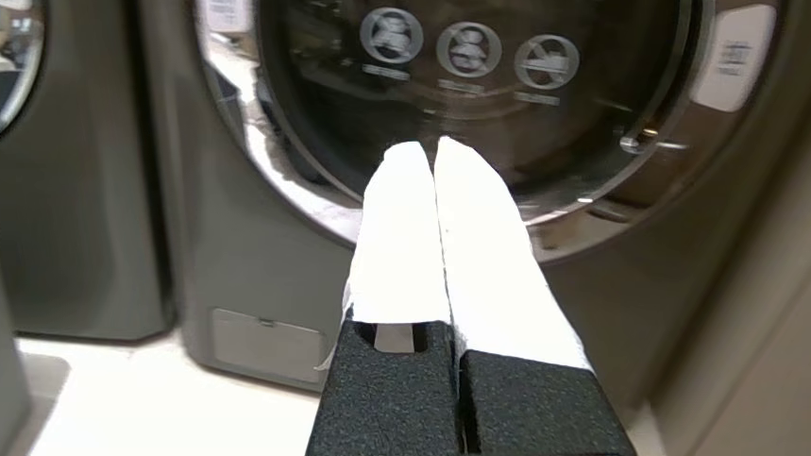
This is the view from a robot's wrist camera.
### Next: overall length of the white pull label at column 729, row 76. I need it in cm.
9.5 centimetres

